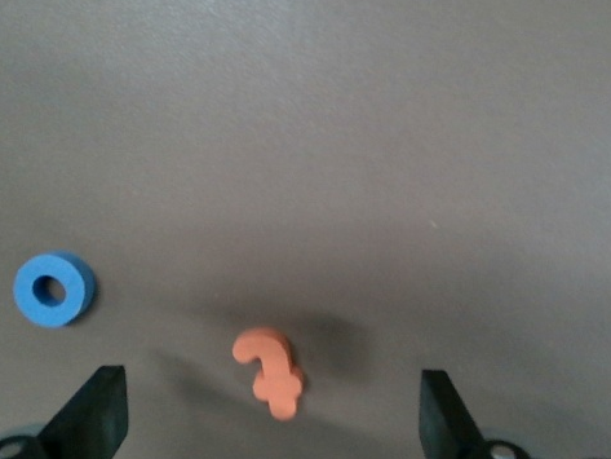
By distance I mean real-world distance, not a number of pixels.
pixel <89, 428> to pixel <342, 107> straight line: 11.7 cm
pixel <339, 92> observed depth: 16.2 cm
pixel <270, 370> distance from viewpoint: 17.1 cm
pixel <292, 273> depth value: 17.2 cm
pixel <342, 107> depth from viewpoint: 16.2 cm
camera depth of pixel <191, 282>: 17.4 cm
pixel <89, 428> depth estimate: 12.8 cm
depth at pixel <473, 415>: 17.7 cm
